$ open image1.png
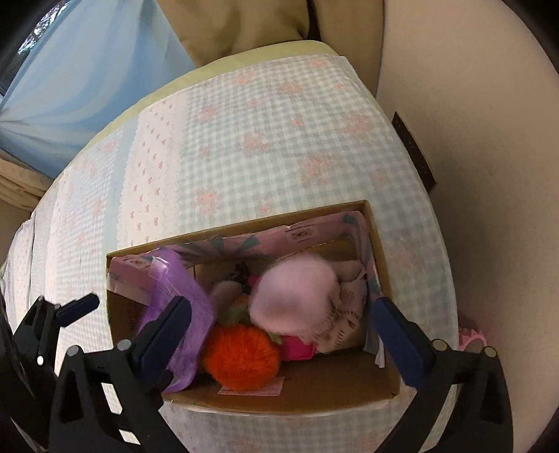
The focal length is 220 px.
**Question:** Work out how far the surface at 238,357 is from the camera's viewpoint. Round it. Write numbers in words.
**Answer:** seventeen centimetres

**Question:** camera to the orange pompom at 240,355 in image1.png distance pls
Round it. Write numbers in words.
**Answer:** seventeen centimetres

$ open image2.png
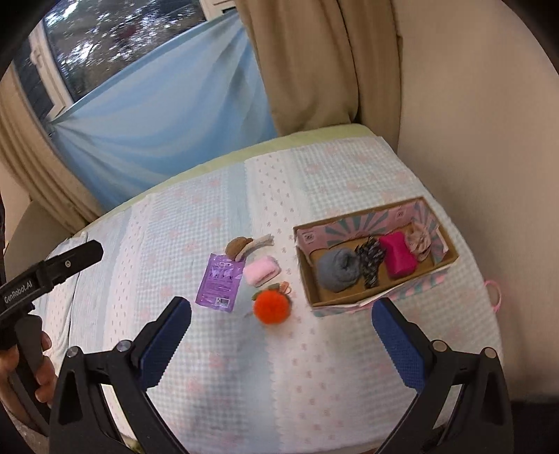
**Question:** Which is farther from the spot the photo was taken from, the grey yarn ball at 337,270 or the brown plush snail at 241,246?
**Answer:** the brown plush snail

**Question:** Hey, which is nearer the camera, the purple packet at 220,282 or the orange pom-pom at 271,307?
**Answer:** the orange pom-pom

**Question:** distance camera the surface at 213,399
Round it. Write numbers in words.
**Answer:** thirty-five centimetres

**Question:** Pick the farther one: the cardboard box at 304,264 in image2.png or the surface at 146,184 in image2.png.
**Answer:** the surface at 146,184 in image2.png

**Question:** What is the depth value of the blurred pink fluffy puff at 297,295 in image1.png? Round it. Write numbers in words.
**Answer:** eighteen centimetres

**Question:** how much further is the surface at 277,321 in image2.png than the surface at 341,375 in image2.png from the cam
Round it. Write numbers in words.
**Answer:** eight centimetres

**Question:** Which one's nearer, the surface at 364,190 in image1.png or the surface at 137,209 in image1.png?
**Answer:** the surface at 364,190 in image1.png

